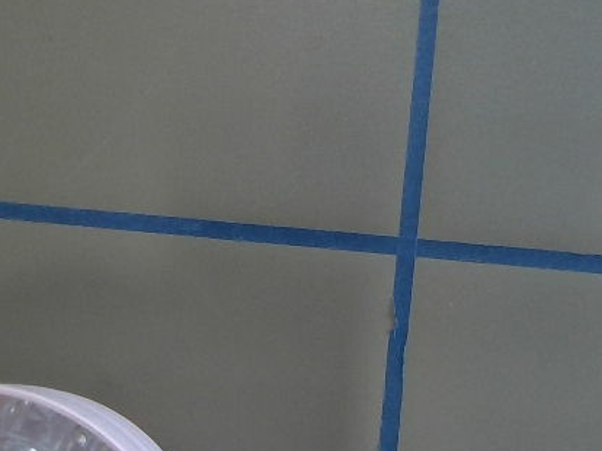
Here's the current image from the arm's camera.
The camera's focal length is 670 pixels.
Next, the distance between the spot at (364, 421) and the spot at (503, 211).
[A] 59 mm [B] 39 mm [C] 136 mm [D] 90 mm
C
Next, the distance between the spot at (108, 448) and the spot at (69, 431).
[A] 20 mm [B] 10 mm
A
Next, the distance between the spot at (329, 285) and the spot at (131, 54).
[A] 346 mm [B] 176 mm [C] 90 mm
B
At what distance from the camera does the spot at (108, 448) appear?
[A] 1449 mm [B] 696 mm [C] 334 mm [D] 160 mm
C
